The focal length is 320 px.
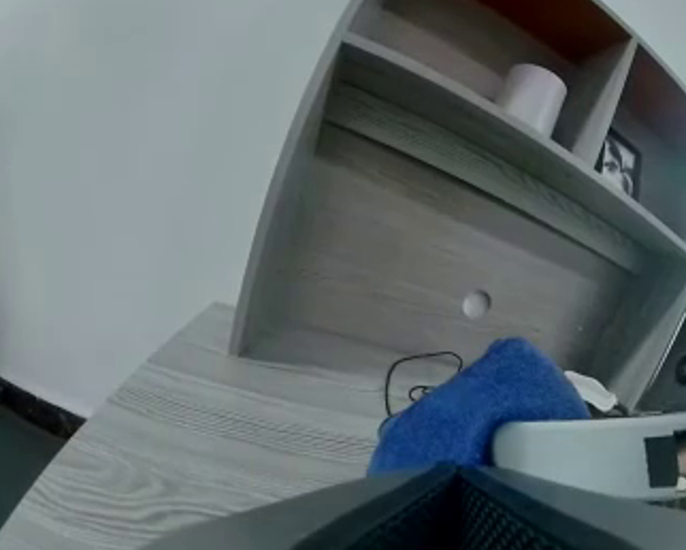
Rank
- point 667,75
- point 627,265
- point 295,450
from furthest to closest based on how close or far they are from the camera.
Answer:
point 627,265 → point 667,75 → point 295,450

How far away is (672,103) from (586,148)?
235mm

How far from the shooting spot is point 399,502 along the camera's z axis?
0.074 m

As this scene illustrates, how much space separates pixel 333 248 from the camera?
0.465 meters

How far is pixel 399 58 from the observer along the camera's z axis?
0.942ft

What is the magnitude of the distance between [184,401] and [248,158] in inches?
12.32

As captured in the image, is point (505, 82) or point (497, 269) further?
point (497, 269)

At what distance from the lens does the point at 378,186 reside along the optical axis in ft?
1.464

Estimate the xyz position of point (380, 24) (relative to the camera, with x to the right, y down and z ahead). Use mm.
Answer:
(28, -346, 395)

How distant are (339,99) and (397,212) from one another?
0.556 feet

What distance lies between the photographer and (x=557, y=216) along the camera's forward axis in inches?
16.94

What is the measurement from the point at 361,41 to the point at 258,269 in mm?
242

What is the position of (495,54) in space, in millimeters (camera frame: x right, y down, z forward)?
(200, -339, 397)

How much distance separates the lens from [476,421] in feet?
0.401

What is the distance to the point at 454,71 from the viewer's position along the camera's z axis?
40.8cm

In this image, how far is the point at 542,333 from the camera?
1.620ft

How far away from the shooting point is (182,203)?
465 mm

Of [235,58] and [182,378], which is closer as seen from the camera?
[182,378]

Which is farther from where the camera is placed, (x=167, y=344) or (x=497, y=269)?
(x=497, y=269)

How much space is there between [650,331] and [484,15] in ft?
1.965

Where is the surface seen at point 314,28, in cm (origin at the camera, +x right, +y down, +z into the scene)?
(-5.9, -33.2, 40.3)

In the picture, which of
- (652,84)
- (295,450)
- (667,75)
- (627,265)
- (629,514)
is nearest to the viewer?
(629,514)

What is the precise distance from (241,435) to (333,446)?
0.245ft
